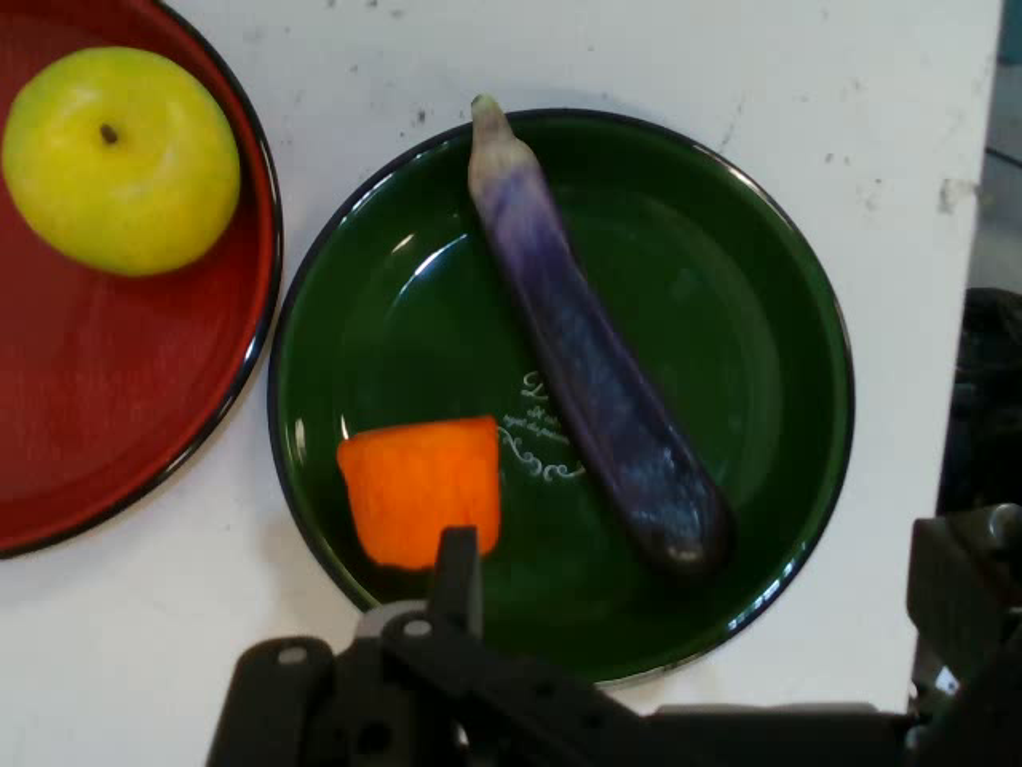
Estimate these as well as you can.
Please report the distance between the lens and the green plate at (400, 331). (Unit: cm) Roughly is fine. 41
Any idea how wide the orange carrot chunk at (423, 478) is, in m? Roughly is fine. 0.05
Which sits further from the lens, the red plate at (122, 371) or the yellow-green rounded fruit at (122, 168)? red plate
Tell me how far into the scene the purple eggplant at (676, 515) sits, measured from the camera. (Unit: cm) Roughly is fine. 36
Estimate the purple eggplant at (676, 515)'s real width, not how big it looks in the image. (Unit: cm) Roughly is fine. 3
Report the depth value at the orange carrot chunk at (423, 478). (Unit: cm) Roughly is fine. 34
